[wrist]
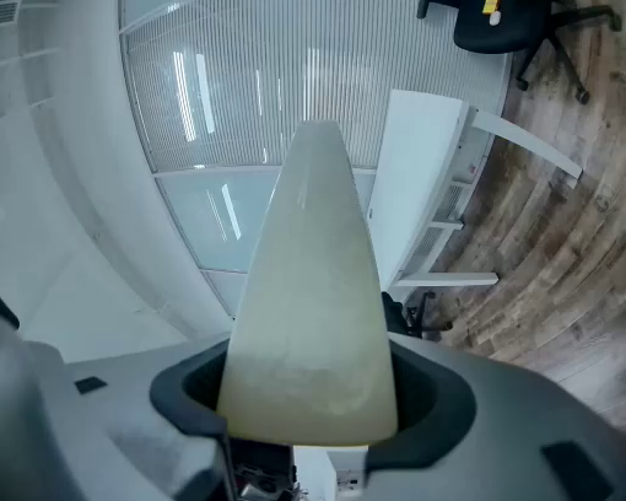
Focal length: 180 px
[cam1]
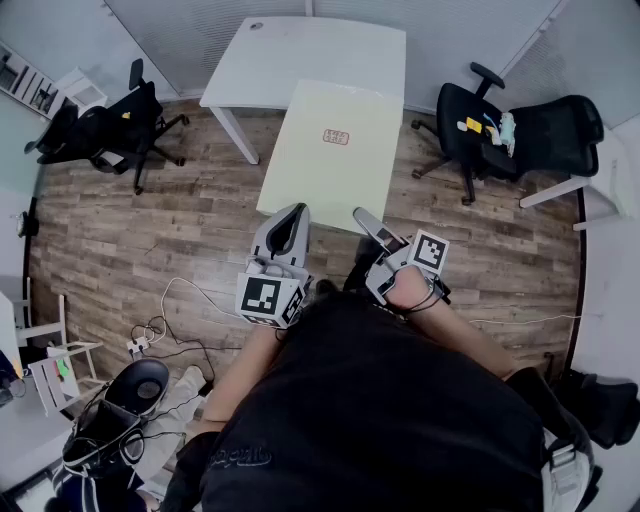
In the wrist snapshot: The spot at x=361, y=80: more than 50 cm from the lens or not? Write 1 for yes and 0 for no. 1
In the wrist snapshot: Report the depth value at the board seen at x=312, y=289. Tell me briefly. Depth: 9.1 cm.
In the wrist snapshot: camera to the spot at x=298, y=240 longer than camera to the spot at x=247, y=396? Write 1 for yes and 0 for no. 1
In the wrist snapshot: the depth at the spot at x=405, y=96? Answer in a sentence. I'd say 52.8 cm.
